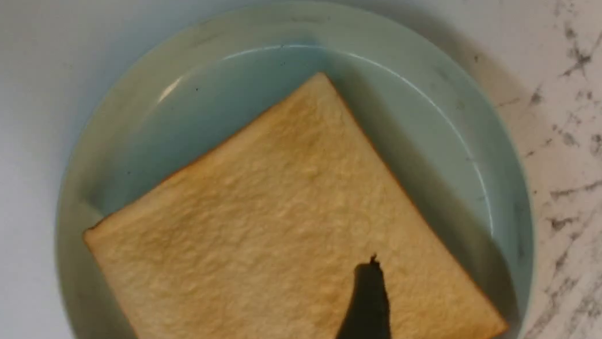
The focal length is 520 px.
Input: i need the depth for the slice at pixel 276,230
1. 194 millimetres
2. 343 millimetres
3. 605 millimetres
4. 1069 millimetres
Output: 1.
Input: Order the point at 460,333 and the point at 520,149 by distance to the camera: which is closest?
1. the point at 460,333
2. the point at 520,149
Output: 1.
Input: How far away from the viewer does the point at 159,91 sit?
1. 497 millimetres
2. 230 millimetres
3. 106 millimetres
Output: 2.
